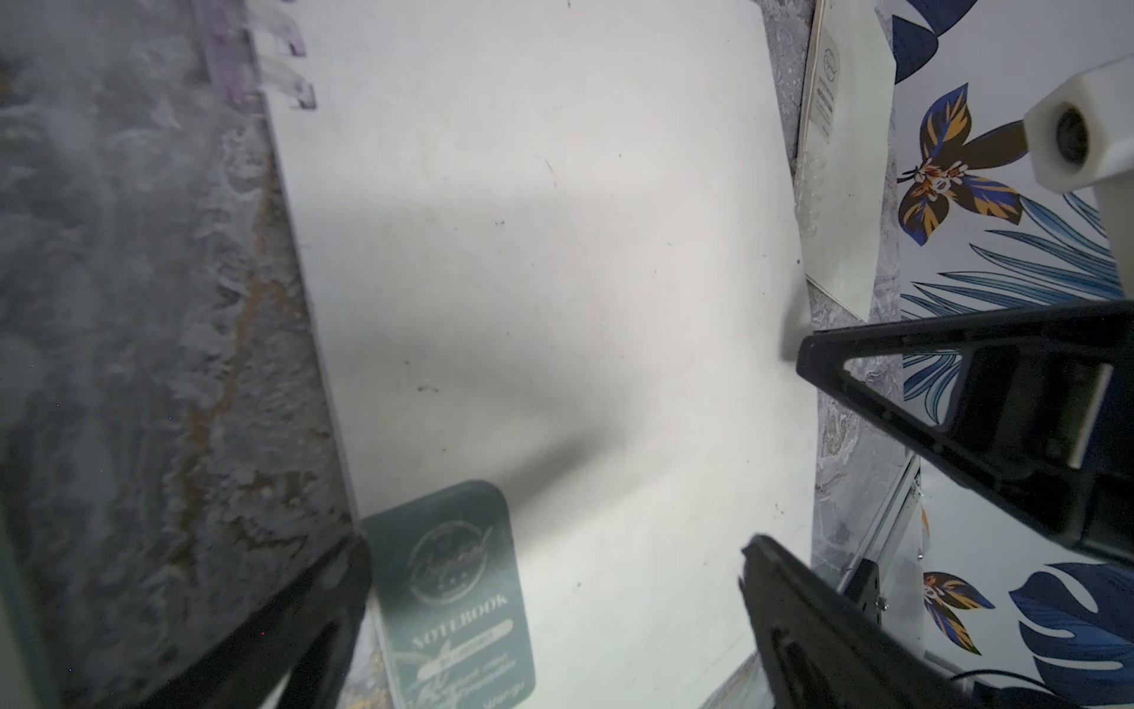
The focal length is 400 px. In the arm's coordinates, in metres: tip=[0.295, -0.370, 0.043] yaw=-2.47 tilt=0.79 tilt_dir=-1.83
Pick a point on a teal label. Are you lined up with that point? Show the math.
Teal label: at (447, 589)
Spot straight below the gripper: (499, 516)
Gap right in the image ≈ -0.015 m
Gap up in the image ≈ -0.016 m
Image right, in the arm's axes = (cos(yaw), sin(yaw)) = (cos(-2.47), sin(-2.47)) = (-0.783, -0.622)
Image up, in the arm's axes = (-sin(yaw), cos(yaw)) = (0.622, -0.783)
Move = gap right · image right + gap up · image up = -0.015 · (-0.783, -0.622) + (-0.016) · (0.622, -0.783) = (0.002, 0.022) m
Target = tip + move = (0.295, -0.370) + (0.002, 0.022) = (0.297, -0.348) m
Length of the move = √(0.002² + 0.022²) = 0.022 m
Lined up (within 0.02 m)? 0.022 ≥ 0.02, so no
